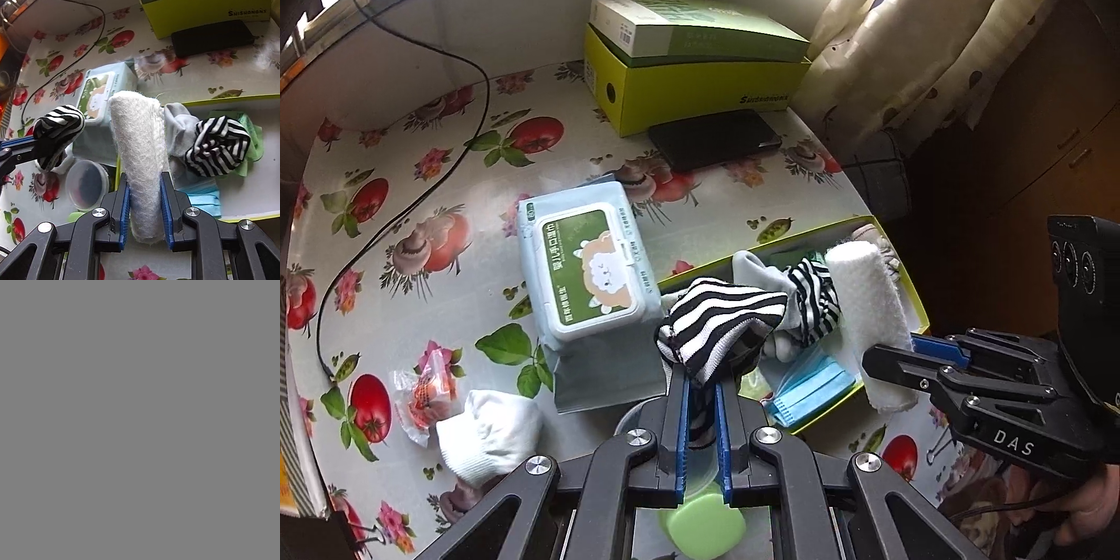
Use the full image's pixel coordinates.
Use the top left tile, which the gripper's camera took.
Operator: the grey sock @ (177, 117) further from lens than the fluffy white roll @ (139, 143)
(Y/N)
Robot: Y
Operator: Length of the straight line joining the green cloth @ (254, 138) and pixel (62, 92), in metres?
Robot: Roughly 0.431 metres in a straight line.
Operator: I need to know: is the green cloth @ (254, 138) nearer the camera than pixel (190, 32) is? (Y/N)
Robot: Y
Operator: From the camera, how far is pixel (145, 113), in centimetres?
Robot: Estimated at 11.6 centimetres.
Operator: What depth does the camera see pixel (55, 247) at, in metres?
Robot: 0.064 metres.
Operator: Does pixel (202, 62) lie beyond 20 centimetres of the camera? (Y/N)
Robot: Y
